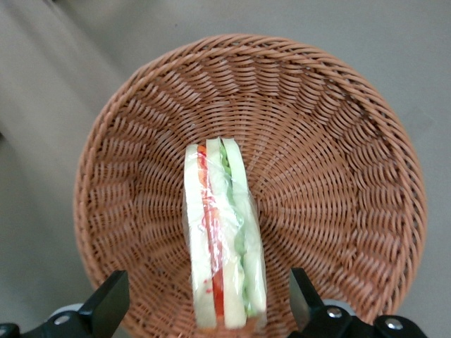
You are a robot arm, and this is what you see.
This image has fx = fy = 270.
**To grab the basket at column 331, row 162, do I steer left or right?**
right

**To grab the sandwich, do I steer left or right?**
right

**Measured only along the gripper's pointing direction, how far away from the fingertips is the sandwich? Answer in centimetres.**
1.7

**how far do I still have to push forward to be even with the basket
Answer in centimetres.**
10.1

